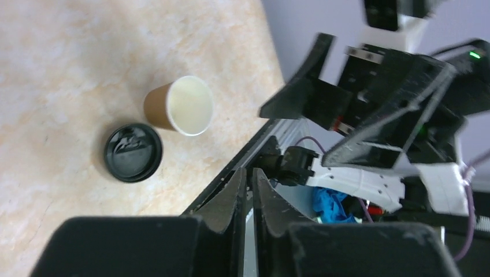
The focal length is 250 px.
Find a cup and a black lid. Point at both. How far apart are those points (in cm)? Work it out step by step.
Cup: at (179, 106), depth ~ 42.3 cm
Black lid: at (133, 150), depth ~ 38.6 cm
Difference across the image ~ 9.5 cm
Depth difference = 42.3 - 38.6 = 3.7 cm
Total distance = sqrt(difference across the image**2 + depth difference**2) = sqrt(9.5**2 + 3.7**2) = 10.2 cm
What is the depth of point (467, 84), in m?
0.25
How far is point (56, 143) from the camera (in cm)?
31.0
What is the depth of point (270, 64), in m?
0.70
